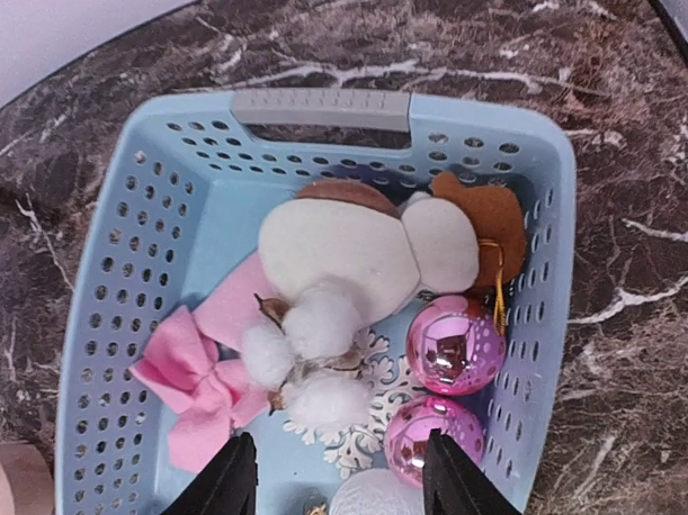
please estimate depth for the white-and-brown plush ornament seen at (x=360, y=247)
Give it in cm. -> 17 centimeters.
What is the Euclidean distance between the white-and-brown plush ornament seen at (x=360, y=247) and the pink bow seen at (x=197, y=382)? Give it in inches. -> 5 inches.
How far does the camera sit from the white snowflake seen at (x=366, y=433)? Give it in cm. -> 19 centimeters.
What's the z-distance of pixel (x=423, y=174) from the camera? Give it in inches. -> 7 inches.
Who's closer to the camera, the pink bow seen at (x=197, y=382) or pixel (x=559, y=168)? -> Pixel (x=559, y=168).
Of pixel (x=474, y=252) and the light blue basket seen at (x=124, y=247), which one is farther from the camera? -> The light blue basket seen at (x=124, y=247).
